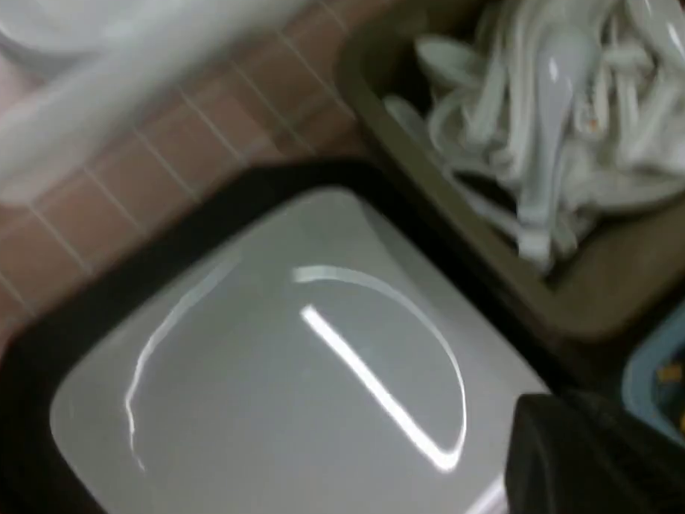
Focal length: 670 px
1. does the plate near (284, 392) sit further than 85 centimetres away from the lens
no
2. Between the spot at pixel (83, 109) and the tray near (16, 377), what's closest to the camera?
spot at pixel (83, 109)
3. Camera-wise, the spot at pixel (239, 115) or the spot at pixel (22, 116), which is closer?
spot at pixel (22, 116)
